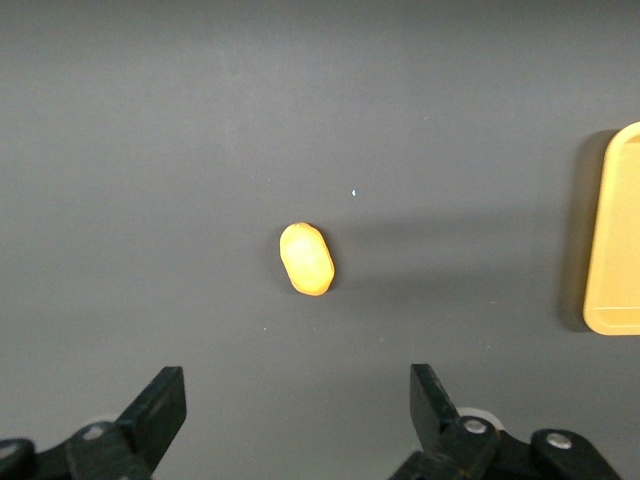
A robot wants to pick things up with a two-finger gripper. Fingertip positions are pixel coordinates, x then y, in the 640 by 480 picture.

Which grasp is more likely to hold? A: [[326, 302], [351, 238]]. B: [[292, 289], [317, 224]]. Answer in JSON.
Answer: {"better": "B", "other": "slips"}

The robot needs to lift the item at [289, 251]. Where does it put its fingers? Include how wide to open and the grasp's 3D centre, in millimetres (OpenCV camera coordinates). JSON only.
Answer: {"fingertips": [[279, 267], [336, 247]], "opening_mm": 77, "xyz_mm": [-19, 17, 484]}

